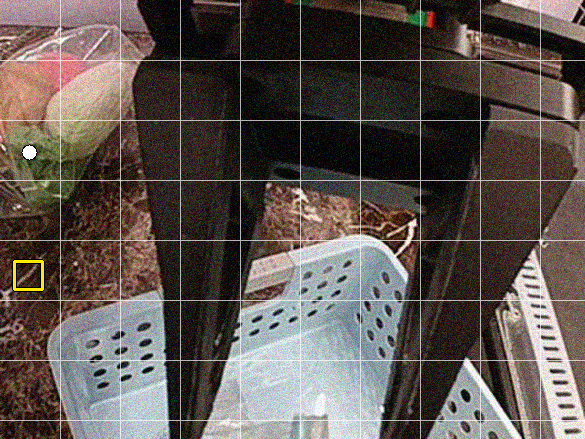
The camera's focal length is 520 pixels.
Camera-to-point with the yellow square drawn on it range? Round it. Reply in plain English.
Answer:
14 inches, roughly.
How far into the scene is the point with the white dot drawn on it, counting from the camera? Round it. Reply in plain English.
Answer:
It's about 12 inches away.
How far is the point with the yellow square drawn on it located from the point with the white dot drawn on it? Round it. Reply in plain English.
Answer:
Somewhere around 4 inches.
